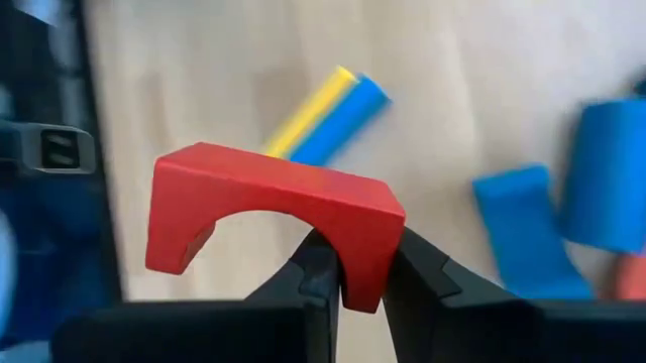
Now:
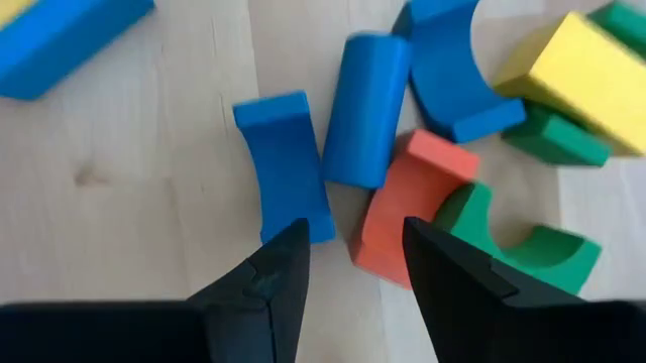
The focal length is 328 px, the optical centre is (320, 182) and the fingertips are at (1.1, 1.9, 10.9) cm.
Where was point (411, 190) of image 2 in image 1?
out of view
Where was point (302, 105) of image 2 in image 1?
[542, 176]
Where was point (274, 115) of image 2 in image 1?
[514, 187]
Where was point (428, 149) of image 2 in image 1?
out of view
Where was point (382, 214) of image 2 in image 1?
[640, 278]
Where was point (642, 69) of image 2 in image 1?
out of view
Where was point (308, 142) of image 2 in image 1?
[548, 207]
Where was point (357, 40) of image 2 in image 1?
[595, 108]
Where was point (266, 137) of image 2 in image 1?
[505, 205]
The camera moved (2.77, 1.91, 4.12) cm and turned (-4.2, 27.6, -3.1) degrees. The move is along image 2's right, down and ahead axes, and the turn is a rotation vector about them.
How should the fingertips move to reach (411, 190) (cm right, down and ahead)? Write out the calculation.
In image 1: out of view, so can't triangulate
Depth ≈ 14.2 cm
Right of the camera = (x − centre x) × depth ÷ focal length = (411 − 320) × 14.2 ÷ 328 = 3.9 cm
Down from the camera = (y − centre y) × depth ÷ focal length = (190 − 182) × 14.2 ÷ 328 = 0.3 cm
Offset = (right, down, depth) − fingertips = (3.9, 0.3, 14.2) − (1.1, 1.9, 10.9) = (2.8, -1.6, 3.3) cm
Would the fingertips close on that exact spot? no
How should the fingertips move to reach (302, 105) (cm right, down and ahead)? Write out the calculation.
In image 1: (542, 176)
Lens distortion: small
Without the rotation = (542, 176) rotated by (4.2, -27.6, 3.1) degrees = (358, 161)
Parallax in x = 358 − 302 = 56 px
Pixels from centre = 358 − 320 = 38 px
Depth = (focal length × move right − pixels from centre × move ahead) ÷ parallax = (328 × 2.77 − 38 × 4.12) ÷ 56 = (908.56 − 156.56) ÷ 56 = 752 ÷ 56 = 13.4 cm
Right of the camera = (x − centre x) × depth ÷ focal length = (302 − 320) × 13.4 ÷ 328 = -0.7 cm
Down from the camera = (y − centre y) × depth ÷ focal length = (105 − 182) × 13.4 ÷ 328 = -3.1 cm
Offset = (right, down, depth) − fingertips = (-0.7, -3.1, 13.4) − (1.1, 1.9, 10.9) = (-1.8, -5.0, 2.5) cm
Would the fingertips close on that exact spot? no
